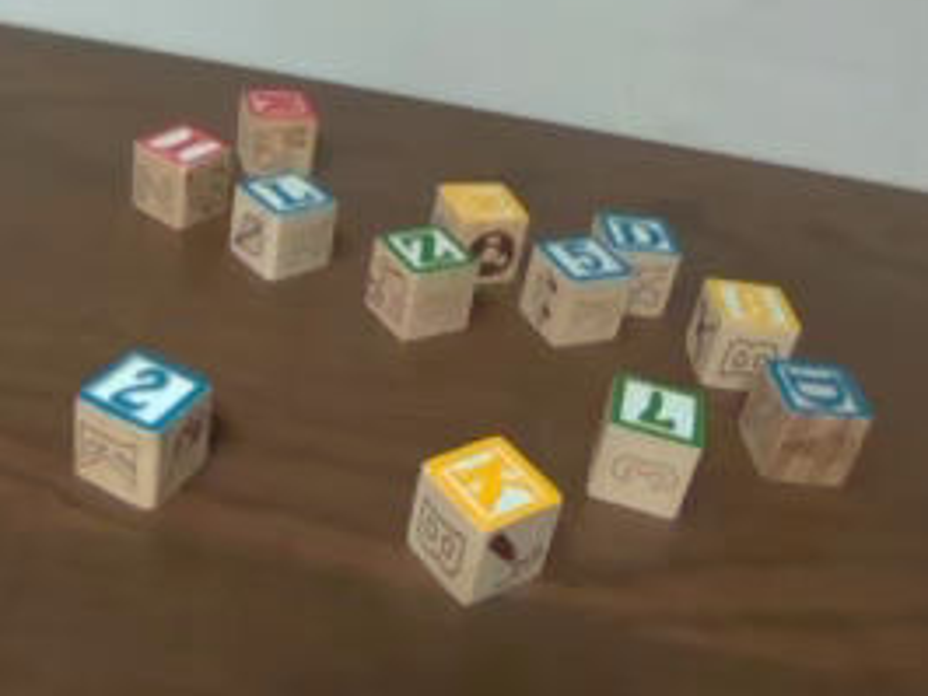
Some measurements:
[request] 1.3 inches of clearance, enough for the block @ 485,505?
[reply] no
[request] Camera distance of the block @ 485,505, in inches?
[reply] Seen from the camera, the block @ 485,505 lies at a depth of 12.3 inches.
